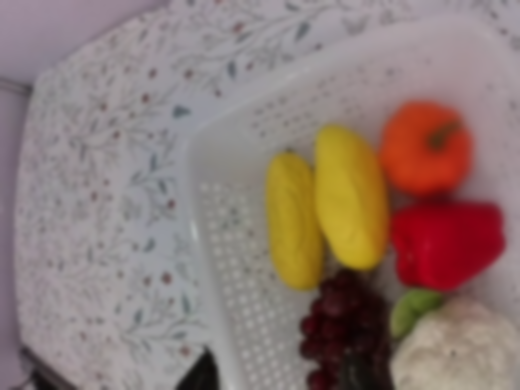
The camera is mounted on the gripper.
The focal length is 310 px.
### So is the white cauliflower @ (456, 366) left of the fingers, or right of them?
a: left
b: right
b

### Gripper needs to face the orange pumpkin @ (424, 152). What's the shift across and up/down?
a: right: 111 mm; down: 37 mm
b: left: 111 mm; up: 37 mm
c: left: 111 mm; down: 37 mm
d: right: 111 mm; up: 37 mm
d

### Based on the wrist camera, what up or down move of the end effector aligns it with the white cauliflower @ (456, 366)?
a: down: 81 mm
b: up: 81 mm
a

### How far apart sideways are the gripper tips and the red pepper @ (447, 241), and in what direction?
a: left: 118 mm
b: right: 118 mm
b

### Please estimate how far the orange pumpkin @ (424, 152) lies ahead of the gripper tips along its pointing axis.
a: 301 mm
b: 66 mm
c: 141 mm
c

